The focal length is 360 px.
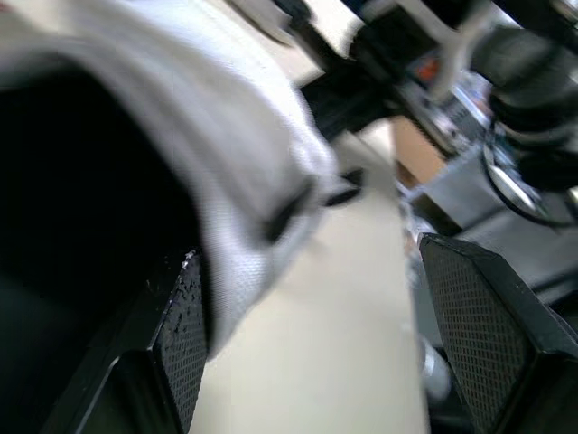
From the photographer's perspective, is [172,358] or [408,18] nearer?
[172,358]

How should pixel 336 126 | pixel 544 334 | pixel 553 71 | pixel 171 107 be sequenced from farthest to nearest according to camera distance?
pixel 553 71 → pixel 336 126 → pixel 171 107 → pixel 544 334

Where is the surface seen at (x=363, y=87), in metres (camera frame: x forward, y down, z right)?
(0.169, -0.062, 0.035)

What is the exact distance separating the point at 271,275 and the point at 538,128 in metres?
0.29

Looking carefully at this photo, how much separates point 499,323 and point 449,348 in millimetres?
21

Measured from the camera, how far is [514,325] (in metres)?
0.06

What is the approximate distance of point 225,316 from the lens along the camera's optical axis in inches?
3.39

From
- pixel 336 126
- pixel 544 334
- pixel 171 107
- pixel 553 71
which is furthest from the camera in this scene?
pixel 553 71

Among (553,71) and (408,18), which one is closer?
(408,18)

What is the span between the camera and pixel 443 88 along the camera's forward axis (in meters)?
0.18

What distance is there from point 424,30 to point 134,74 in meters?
0.14

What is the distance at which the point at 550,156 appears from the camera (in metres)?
0.30

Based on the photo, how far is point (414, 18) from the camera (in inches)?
6.56

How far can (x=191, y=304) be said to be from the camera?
0.250 feet

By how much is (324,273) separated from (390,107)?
93mm

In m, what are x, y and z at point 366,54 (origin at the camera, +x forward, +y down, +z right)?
(0.165, -0.076, 0.036)

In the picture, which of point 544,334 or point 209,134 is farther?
point 209,134

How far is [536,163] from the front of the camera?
0.32 m

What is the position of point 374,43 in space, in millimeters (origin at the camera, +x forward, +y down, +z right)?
(163, -80, 39)

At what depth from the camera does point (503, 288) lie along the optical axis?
6.7 cm

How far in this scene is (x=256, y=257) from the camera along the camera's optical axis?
0.09 m

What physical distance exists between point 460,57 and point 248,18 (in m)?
0.21

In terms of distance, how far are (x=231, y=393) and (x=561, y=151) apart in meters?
0.33
